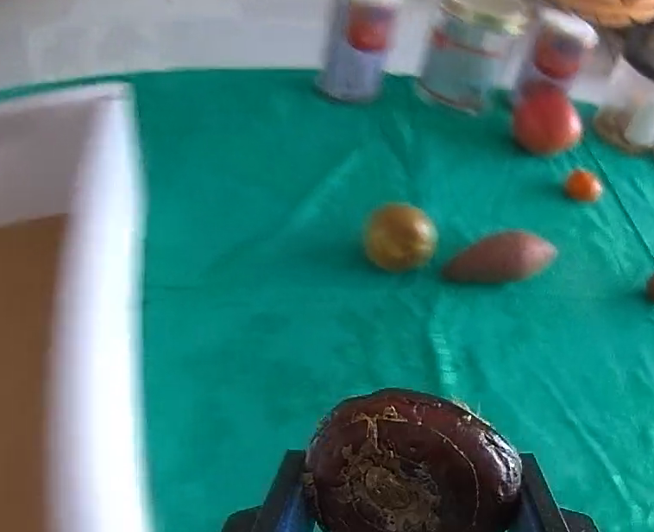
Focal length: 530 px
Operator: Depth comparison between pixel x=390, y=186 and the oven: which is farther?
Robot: This photo doesn't show any oven.
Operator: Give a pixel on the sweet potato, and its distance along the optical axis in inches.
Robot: x=498, y=257, 13.8 inches
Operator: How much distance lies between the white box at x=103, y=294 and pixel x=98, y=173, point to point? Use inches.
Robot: 2.6 inches
